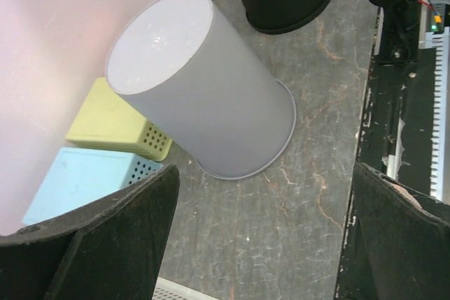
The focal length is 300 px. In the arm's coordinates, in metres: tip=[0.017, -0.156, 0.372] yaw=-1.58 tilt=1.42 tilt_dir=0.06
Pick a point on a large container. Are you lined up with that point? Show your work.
Large container: at (187, 74)
Going straight down, the gripper lands at: (372, 258)
Gap right in the image ≈ -0.158 m
Gap up in the image ≈ 0.202 m
Image right, in the arm's axes = (cos(yaw), sin(yaw)) = (cos(-1.58), sin(-1.58)) = (-0.009, -1.000)
Image up, in the arm's axes = (-sin(yaw), cos(yaw)) = (1.000, -0.009)
Move = gap right × image right + gap up × image up = -0.158 × (-0.009, -1.000) + 0.202 × (1.000, -0.009) = (0.203, 0.156) m
New position = tip + move = (0.017, -0.156) + (0.203, 0.156) = (0.220, 0.000) m
Length of the move = √(0.203² + 0.156²) = 0.256 m
Lined up (within 0.02 m)? 0.256 ≥ 0.02, so no
